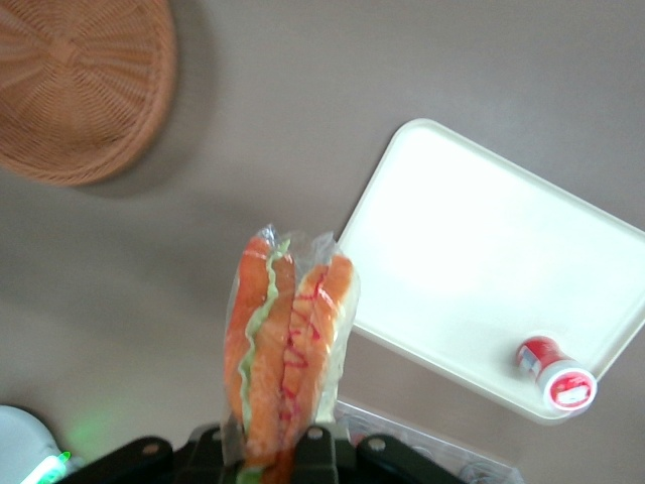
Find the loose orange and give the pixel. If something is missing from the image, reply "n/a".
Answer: n/a
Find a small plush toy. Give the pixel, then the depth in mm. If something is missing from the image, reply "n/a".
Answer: n/a
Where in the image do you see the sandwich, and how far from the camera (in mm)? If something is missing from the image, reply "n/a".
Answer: x=286, y=354, 142 mm
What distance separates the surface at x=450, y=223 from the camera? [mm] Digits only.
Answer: 466
